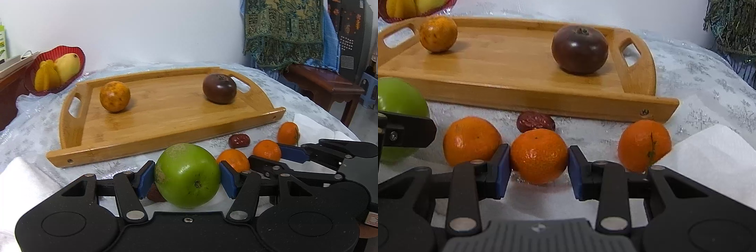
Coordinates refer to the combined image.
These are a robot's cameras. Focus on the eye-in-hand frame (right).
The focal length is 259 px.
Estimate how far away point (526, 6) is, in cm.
74.9
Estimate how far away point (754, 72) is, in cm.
51.3
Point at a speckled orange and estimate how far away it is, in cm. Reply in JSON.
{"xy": [437, 34], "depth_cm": 30.8}
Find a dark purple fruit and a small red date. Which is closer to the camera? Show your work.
Dark purple fruit: pixel (580, 49), depth: about 27.0 cm
Small red date: pixel (536, 121), depth: about 19.9 cm
Compare the depths: 19.9 < 27.0
Closer: small red date
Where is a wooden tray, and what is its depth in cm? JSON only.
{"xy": [508, 102], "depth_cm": 22.7}
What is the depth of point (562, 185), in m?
0.163
